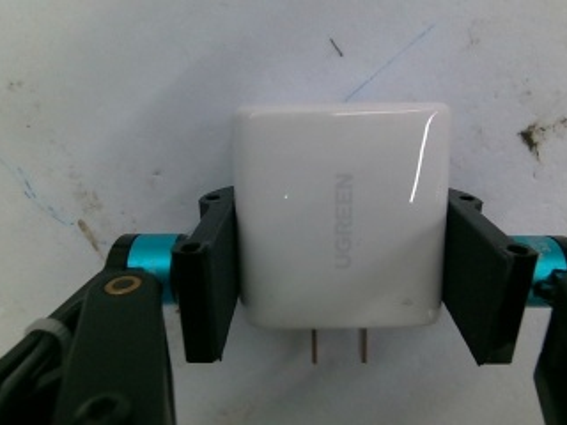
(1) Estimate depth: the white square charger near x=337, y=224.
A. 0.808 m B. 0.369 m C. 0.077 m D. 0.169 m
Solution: C
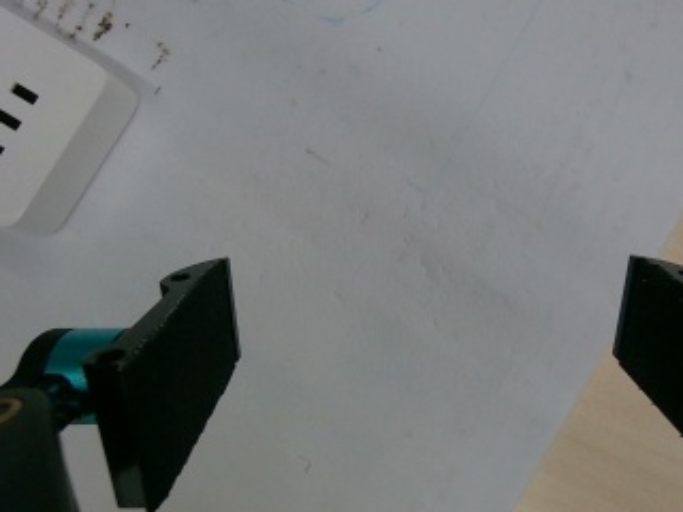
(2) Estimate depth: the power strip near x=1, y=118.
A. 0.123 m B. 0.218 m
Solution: B
